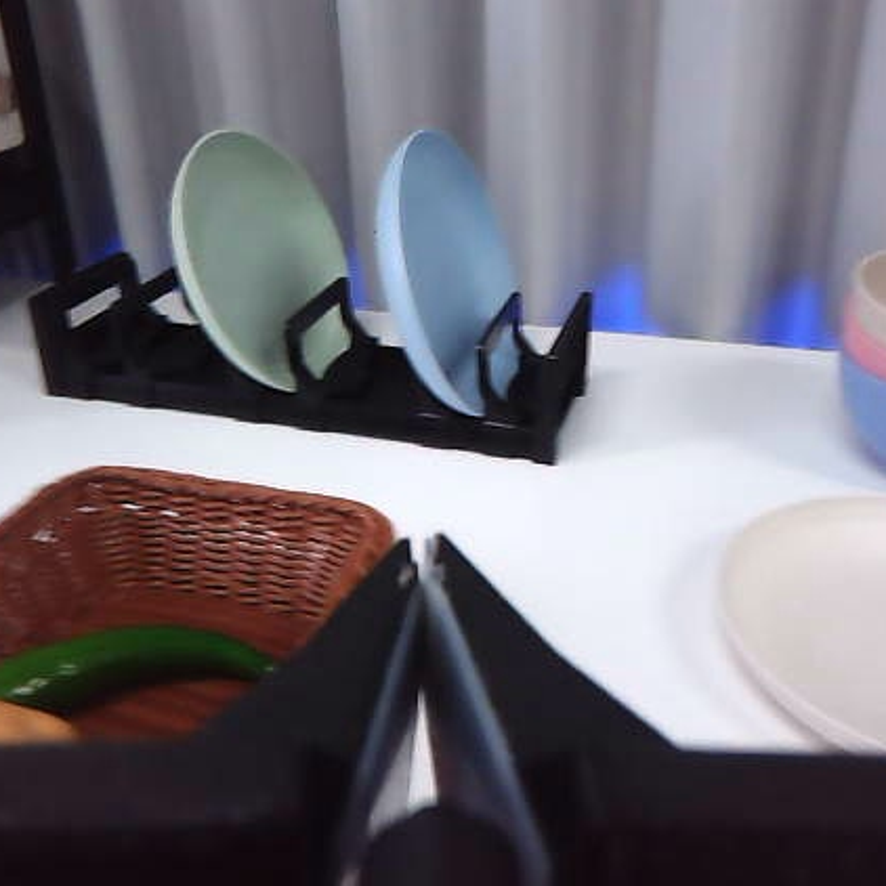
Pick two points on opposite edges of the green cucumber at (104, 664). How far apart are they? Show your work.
True span: about 2.6 cm
Edge pixels: (98, 633), (110, 692)
Apparent span = sqrt((110 - 98)^2 + (692 - 633)^2) = 60 px
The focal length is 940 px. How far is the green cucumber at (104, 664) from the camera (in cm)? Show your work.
Distance = focal length * true span / apparent span = 940 * 2.6 / 60 = 40.7 cm
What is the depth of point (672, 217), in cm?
78.4
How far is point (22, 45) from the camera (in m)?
0.867
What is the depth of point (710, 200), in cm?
76.0
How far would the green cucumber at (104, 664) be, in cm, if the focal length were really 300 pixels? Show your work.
Distance = focal length * true span / apparent span = 300 * 2.6 / 60 = 13.0 cm
